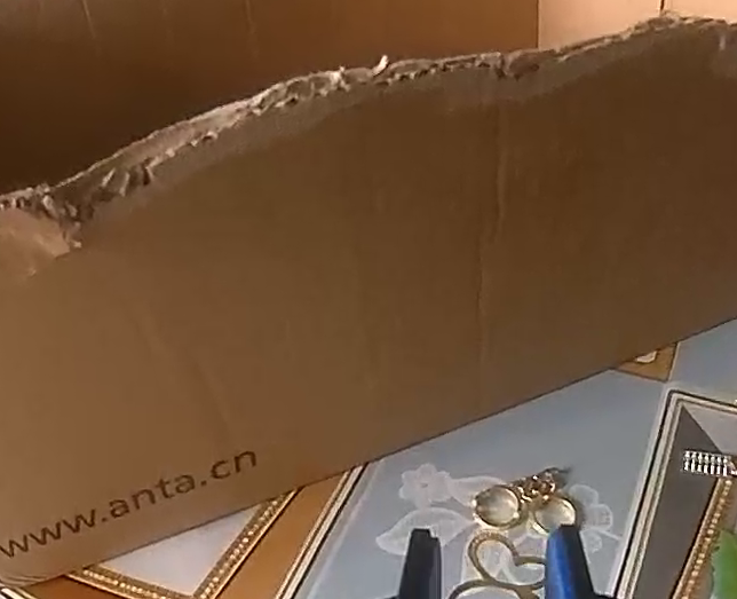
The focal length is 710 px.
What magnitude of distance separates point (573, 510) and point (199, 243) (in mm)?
112

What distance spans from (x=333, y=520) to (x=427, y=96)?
10.9 centimetres

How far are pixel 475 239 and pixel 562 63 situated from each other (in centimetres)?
4.3

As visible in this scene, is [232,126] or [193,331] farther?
[193,331]

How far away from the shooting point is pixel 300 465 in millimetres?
178

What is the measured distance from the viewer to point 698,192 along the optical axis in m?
0.16

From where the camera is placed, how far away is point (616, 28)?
28.7 cm

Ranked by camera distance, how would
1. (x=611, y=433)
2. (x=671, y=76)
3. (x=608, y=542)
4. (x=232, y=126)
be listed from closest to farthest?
1. (x=232, y=126)
2. (x=671, y=76)
3. (x=608, y=542)
4. (x=611, y=433)

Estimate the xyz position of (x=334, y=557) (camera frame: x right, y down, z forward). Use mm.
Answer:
(-10, 64, 167)

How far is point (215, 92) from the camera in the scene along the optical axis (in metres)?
0.32

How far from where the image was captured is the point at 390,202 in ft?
0.45

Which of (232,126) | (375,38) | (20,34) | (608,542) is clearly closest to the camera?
(232,126)

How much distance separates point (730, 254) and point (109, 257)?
0.16 m

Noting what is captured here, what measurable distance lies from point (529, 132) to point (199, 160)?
6.4 cm

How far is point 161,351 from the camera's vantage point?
139 millimetres

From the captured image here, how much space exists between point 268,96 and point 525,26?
0.914 feet

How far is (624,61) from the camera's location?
0.13 meters

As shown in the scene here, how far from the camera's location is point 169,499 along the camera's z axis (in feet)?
0.55

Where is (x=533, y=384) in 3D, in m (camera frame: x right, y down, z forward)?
(0.046, 0.023, 0.191)

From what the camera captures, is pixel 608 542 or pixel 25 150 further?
pixel 25 150

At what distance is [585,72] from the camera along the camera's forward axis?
0.423ft

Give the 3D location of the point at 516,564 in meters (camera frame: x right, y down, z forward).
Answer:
(0.035, 0.064, 0.158)

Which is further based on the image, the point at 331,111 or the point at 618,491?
the point at 618,491
